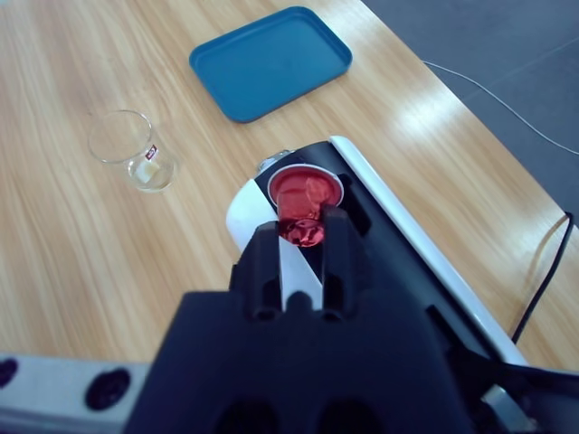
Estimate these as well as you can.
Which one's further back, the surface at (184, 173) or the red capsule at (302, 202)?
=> The surface at (184, 173)
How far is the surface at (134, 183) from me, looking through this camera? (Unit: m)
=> About 0.373 metres
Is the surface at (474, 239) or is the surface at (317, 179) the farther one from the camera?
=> The surface at (474, 239)
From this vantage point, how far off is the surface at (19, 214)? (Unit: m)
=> About 0.357 metres
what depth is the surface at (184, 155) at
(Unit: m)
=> About 0.390 metres
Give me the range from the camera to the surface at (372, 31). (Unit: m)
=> About 0.471 metres
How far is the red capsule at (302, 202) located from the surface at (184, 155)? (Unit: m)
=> About 0.335 metres
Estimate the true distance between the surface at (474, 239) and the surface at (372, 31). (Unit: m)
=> About 0.395 metres
